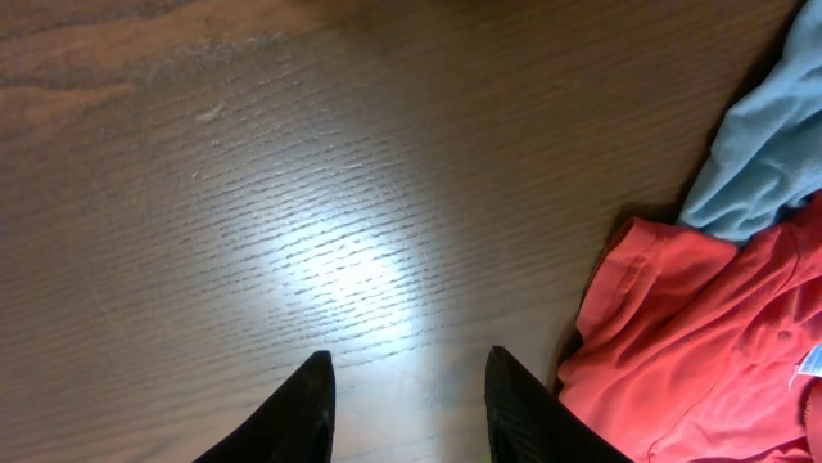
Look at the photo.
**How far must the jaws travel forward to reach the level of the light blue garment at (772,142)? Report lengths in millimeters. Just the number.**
122

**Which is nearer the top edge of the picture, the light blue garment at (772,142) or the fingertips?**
the light blue garment at (772,142)

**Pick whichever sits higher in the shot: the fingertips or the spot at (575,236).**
the spot at (575,236)

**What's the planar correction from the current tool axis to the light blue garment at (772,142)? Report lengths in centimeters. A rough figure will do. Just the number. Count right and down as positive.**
[17, -3]

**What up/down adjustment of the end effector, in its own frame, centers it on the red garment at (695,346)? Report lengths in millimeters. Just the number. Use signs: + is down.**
80

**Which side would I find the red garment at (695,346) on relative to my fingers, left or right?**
right

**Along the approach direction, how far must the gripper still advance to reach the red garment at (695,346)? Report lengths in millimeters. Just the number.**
108

